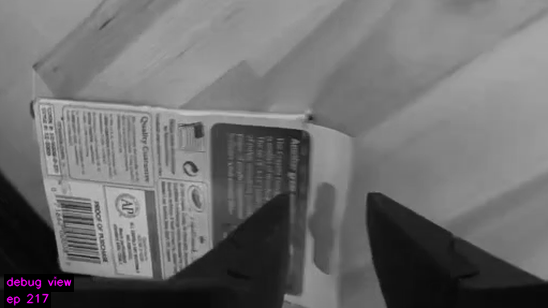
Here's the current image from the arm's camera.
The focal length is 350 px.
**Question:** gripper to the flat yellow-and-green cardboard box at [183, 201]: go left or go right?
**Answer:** left

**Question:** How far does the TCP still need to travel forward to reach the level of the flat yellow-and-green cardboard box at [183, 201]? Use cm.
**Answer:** 1.9 centimeters

